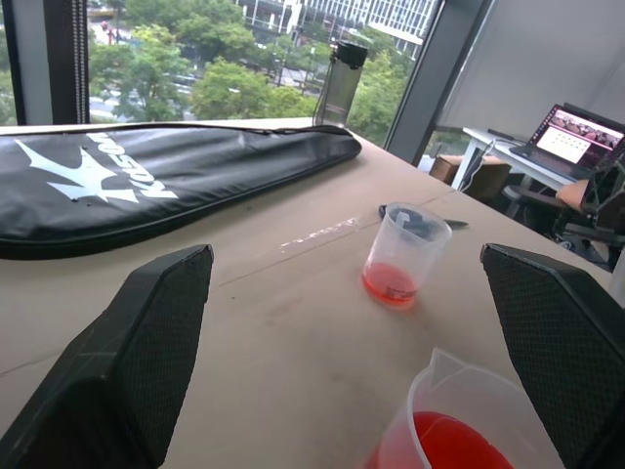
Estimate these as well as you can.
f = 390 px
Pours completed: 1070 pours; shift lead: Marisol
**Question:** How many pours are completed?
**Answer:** 1070 pours have been completed.

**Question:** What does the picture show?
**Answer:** A gripper's two dark fingers reach over a tan table holding two translucent cups of red liquid, with a black racket-style bag behind them.

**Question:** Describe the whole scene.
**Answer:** Two translucent cups containing red liquid stand on a tan table, between and beyond the dark fingers of a gripper. A black bag with a white logo and a tall bottle are near the window, which looks out on trees and buildings. On the right, an open laptop sits on a white desk in the background.

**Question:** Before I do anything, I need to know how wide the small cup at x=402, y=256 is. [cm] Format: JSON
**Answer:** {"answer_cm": 6.2}

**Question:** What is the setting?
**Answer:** A tabletop by a large office window

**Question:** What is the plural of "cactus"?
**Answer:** The plural of "cactus" is "cacti" or "cactuses".

